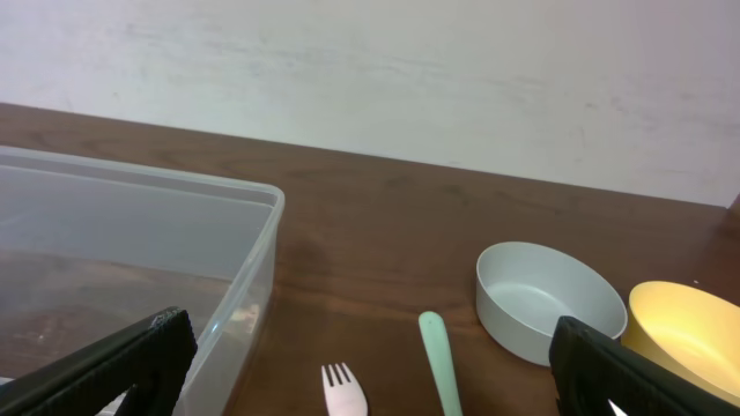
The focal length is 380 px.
what's the in-plane offset to the fork from the tool tip's line
Give it in m.
Answer: 0.016 m to the left, 0.146 m down
left or right of the jaws: the yellow bowl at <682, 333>
Answer: right
How far forward along the gripper's pointing direction does the container at <538, 287> sit relative to the gripper's fingertips (m)?
Answer: 0.230 m
find the forward offset of the yellow bowl from the fingertips along the tool axis
Give it in m.
Answer: 0.186 m
What depth would a depth sensor at the camera report for the fork (m)?
Answer: 0.248 m
Quick one: lateral offset from the jaws to the container at <538, 287> (m)?
Answer: 0.166 m to the right
